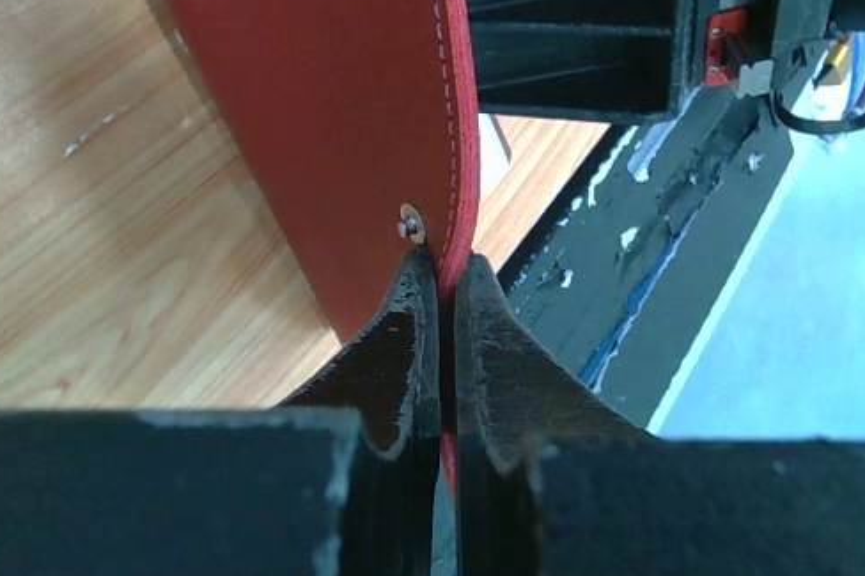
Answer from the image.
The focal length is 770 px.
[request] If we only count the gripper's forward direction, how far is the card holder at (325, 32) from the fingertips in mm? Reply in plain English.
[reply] About 20 millimetres along the axis.
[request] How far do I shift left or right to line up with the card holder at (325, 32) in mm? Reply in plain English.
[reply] About 21 millimetres to the left, I think.
